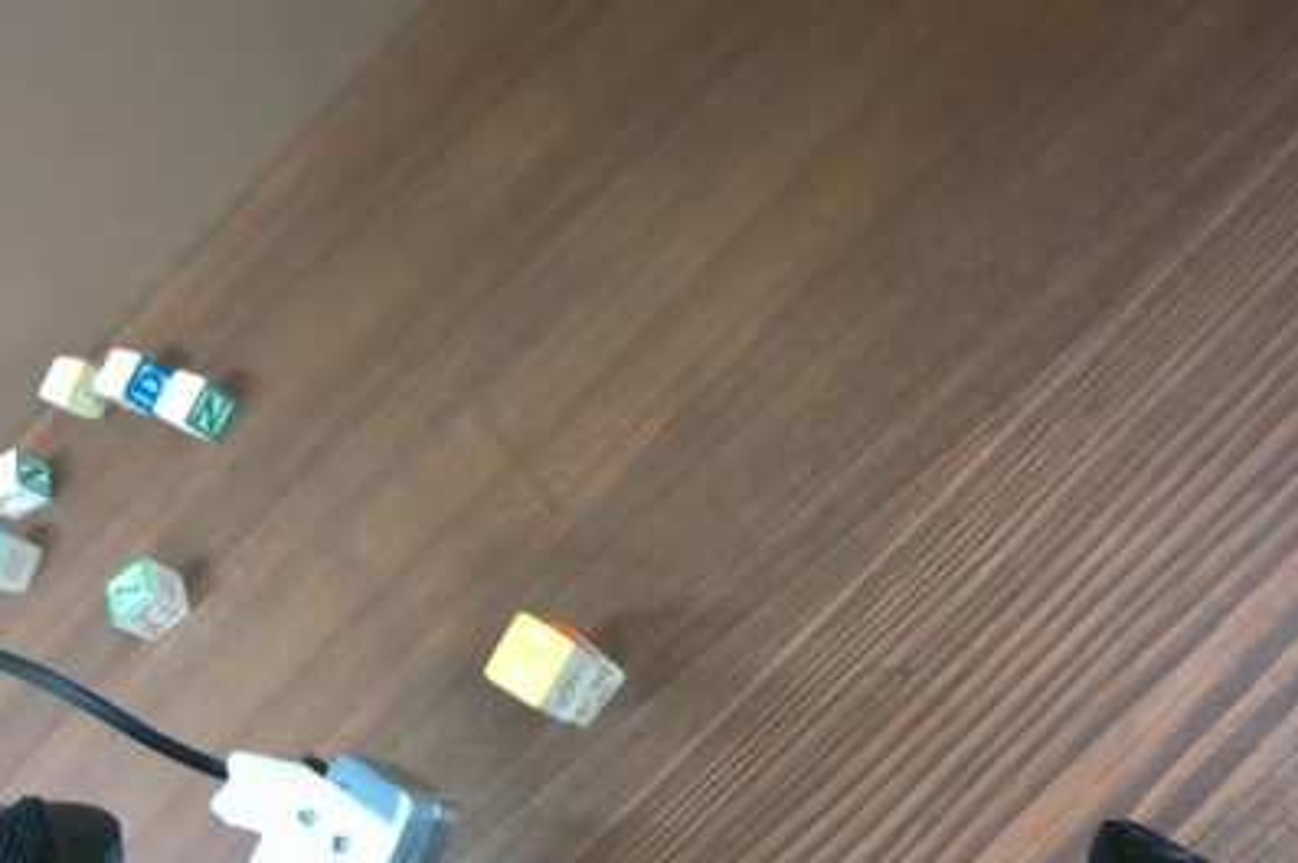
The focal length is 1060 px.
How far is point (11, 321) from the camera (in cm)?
70.2
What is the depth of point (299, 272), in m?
0.684
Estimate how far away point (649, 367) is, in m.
0.532
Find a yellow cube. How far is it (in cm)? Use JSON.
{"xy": [550, 668], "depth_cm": 42.0}
